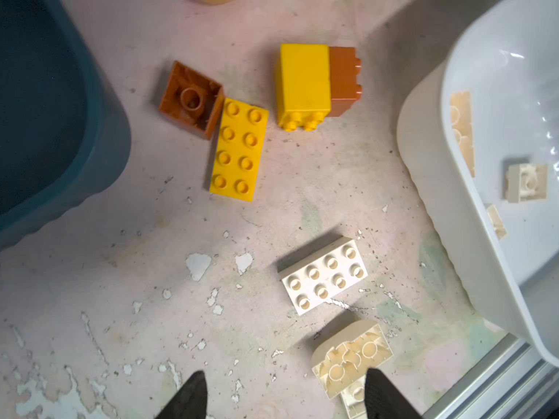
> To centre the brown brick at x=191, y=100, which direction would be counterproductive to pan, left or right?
right
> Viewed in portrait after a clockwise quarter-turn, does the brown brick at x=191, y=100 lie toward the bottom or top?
top
